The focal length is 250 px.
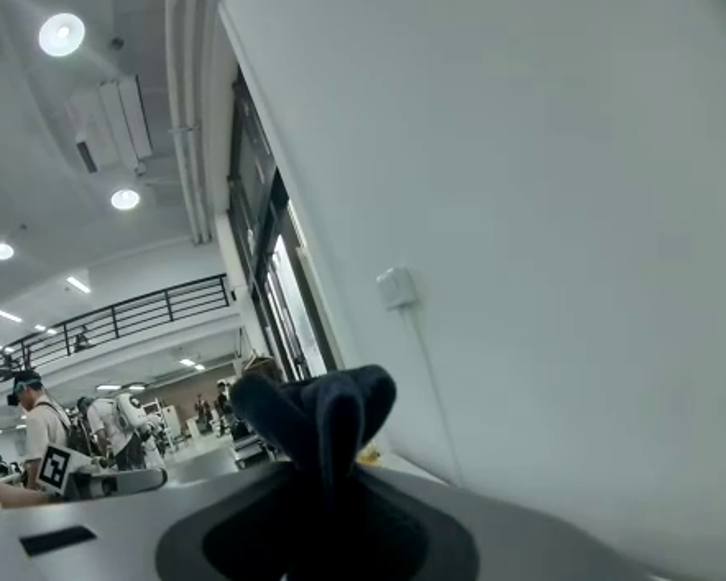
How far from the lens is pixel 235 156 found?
3.58m

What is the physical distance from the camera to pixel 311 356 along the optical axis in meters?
2.29

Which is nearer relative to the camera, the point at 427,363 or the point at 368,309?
the point at 427,363

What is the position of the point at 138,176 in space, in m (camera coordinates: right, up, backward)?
(-3.838, 2.258, -3.267)

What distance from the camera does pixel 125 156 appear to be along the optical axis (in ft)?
9.19

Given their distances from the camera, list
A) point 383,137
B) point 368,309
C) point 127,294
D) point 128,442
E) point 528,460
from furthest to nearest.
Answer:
point 127,294
point 128,442
point 368,309
point 383,137
point 528,460

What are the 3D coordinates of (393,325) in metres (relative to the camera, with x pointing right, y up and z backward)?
(0.084, -0.095, -0.671)

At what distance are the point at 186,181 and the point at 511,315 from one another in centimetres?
501.1

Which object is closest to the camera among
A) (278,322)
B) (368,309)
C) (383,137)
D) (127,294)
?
(383,137)

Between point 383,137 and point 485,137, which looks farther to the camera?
point 383,137

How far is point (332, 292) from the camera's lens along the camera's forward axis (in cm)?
89.4

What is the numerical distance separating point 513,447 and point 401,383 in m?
0.34

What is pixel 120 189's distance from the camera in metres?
3.16

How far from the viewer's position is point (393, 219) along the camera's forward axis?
1.982 feet

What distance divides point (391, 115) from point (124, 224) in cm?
570.4

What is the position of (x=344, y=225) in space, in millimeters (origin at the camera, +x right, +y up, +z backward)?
(-57, 207, -786)

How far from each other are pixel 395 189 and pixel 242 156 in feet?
12.84

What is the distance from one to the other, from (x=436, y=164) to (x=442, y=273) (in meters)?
0.21

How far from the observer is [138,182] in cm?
332.6

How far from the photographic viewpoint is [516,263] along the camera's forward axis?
0.38 metres

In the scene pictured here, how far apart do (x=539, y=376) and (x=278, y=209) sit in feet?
7.26

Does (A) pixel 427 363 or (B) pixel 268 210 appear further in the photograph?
(B) pixel 268 210

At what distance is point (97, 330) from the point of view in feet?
10.26
